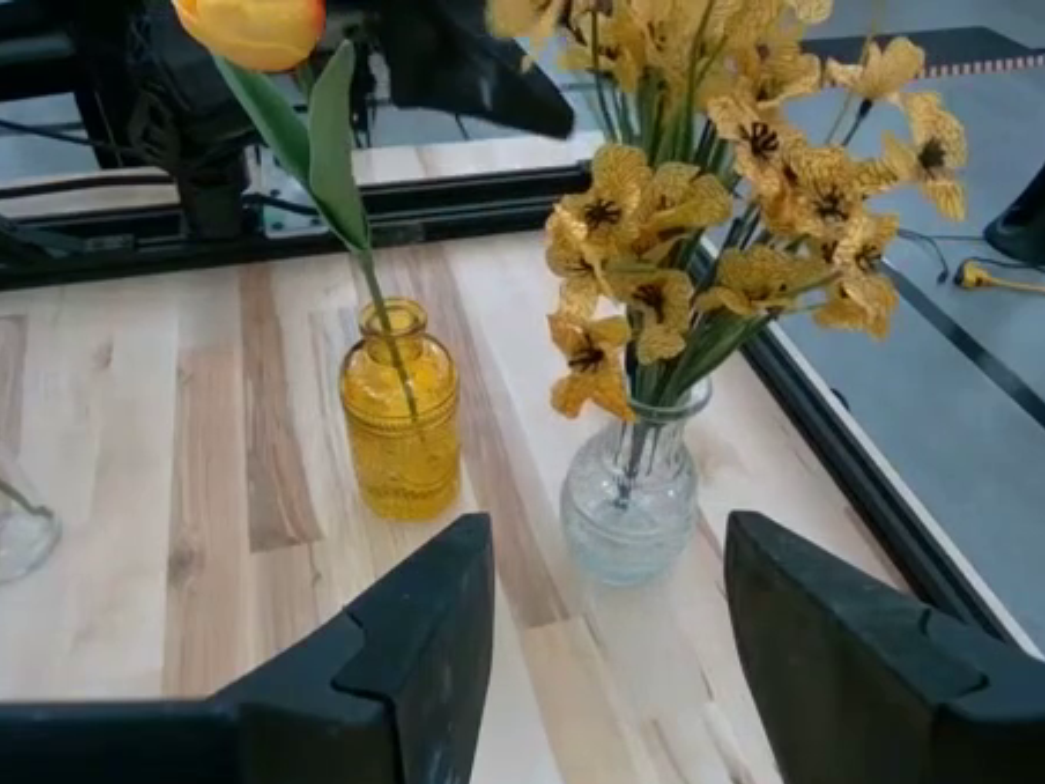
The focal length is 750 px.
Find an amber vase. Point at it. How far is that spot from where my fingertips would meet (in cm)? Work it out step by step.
Where the fingertips would meet: at (612, 548), depth ≈ 10.9 cm
Amber vase: at (403, 442), depth ≈ 39.8 cm
Ahead = object depth − fingertip depth = 39.8 − 10.9 = 28.9 cm
Right of the fingertips ≈ -8.3 cm
Down from the fingertips ≈ -0.7 cm
Distance = √(ahead² + right² + down²) = √(28.9² + (-8.3)² + (-0.7)²) = 30.1 cm
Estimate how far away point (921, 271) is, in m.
2.392
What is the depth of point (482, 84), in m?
0.287
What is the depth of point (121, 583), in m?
0.405
